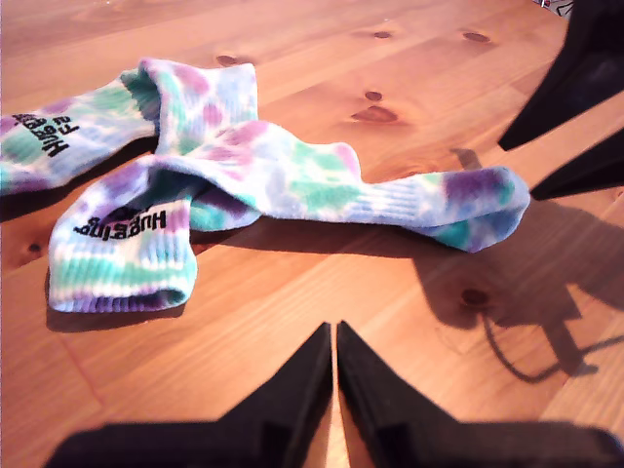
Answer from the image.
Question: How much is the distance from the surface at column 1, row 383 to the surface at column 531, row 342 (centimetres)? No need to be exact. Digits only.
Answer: 28

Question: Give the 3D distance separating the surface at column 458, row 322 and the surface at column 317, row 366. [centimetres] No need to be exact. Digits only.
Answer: 18

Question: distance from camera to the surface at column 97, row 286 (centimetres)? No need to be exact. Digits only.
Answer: 22

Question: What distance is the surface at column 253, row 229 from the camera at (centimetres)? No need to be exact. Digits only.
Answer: 28

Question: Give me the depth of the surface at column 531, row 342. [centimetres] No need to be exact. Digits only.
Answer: 26

